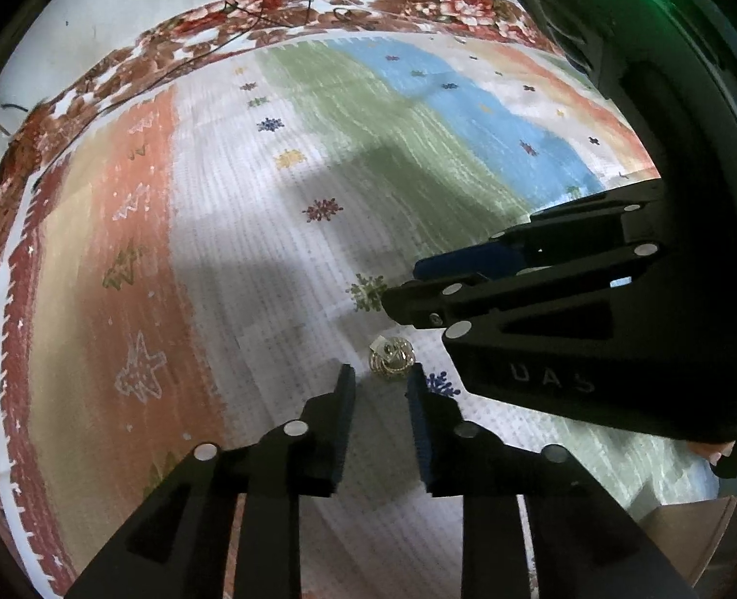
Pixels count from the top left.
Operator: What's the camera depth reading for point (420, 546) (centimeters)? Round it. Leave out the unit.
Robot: 9
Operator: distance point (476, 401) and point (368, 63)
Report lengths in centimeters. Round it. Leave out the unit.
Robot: 37
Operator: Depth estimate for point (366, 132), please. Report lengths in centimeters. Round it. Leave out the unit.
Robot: 21
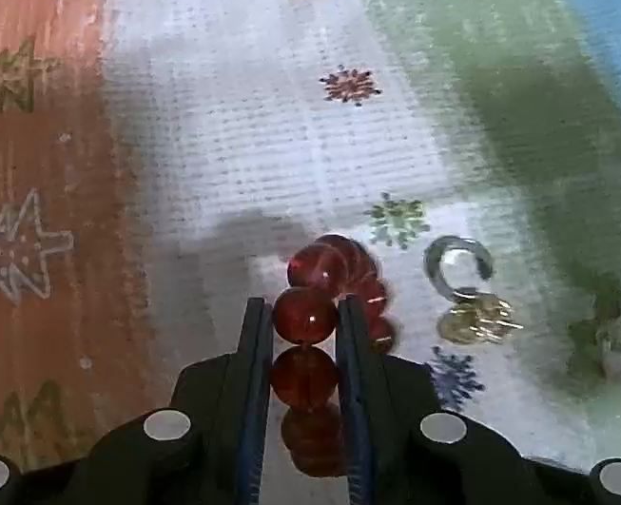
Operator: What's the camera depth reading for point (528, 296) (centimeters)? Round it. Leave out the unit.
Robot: 20
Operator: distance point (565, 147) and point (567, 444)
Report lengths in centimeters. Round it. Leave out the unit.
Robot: 12
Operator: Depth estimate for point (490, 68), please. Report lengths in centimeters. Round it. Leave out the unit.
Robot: 24
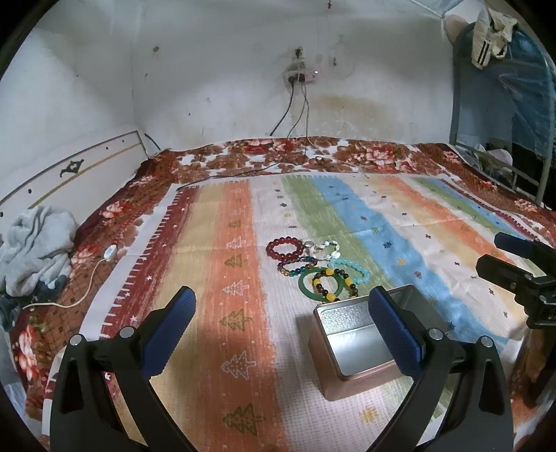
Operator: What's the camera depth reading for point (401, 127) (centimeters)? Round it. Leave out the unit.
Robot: 113
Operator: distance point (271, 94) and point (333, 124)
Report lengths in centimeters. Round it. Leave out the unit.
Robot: 40
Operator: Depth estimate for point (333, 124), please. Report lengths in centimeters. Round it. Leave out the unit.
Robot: 112
